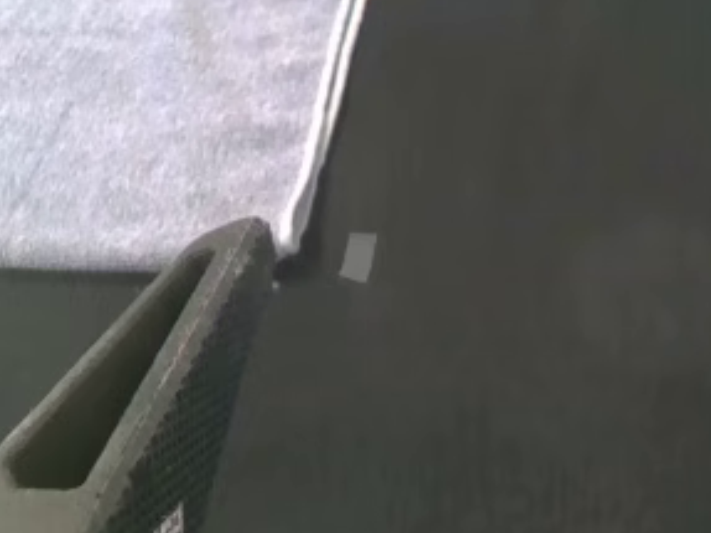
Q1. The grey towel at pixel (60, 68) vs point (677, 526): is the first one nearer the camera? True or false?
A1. false

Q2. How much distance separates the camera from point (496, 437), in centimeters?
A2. 32.6 cm or so.

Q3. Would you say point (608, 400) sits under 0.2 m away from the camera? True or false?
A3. false

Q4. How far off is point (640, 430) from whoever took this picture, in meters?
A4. Around 0.318 m.

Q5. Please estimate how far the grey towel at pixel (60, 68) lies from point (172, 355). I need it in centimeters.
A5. Estimated: 46.2 cm.

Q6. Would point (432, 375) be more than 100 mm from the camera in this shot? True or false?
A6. true

